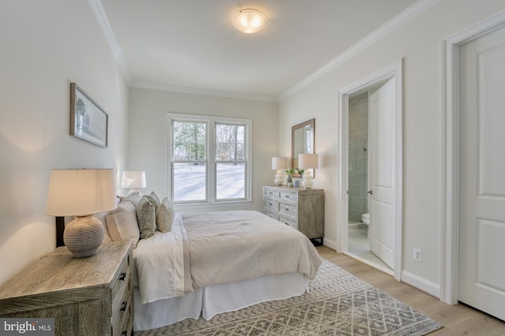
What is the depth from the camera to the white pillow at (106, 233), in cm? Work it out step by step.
Opposite edges: (100, 212), (106, 243)
Actual size parallel to the image plane ~ 23.4 cm
Size in pixels = sqrt((106 - 100)**2 + (243 - 212)**2) = 32 px
Focal length ~ 230 px
Distance from the camera = focal length * actual size / size in pixels = 230 * 23.4 / 32 = 168.2 cm
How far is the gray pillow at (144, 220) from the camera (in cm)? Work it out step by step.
Opposite edges: (143, 196), (148, 237)
Actual size parallel to the image plane ~ 36.3 cm
Size in pixels = sqrt((148 - 143)**2 + (237 - 196)**2) = 41 px
Distance from the camera = focal length * actual size / size in pixels = 230 * 36.3 / 41 = 203.6 cm
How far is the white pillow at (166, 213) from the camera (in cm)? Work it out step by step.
Opposite edges: (165, 197), (165, 232)
Actual size parallel to the image plane ~ 33.3 cm
Size in pixels = 232 - 197 = 35 px
Distance from the camera = focal length * actual size / size in pixels = 230 * 33.3 / 35 = 218.8 cm
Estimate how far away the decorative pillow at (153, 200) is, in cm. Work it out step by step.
Opposite edges: (144, 194), (156, 209)
Actual size parallel to the image plane ~ 20.4 cm
Size in pixels = sqrt((156 - 144)**2 + (209 - 194)**2) = 19 px
Distance from the camera = focal length * actual size / size in pixels = 230 * 20.4 / 19 = 246.9 cm
